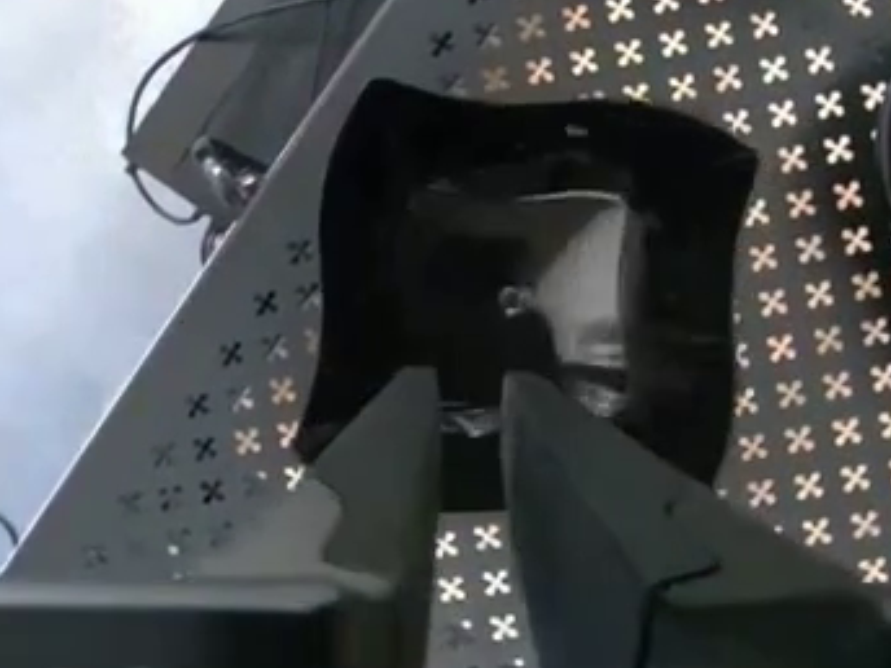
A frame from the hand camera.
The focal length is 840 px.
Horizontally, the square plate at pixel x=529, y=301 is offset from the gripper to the right.
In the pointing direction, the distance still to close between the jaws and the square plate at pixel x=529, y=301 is 7.8 centimeters.
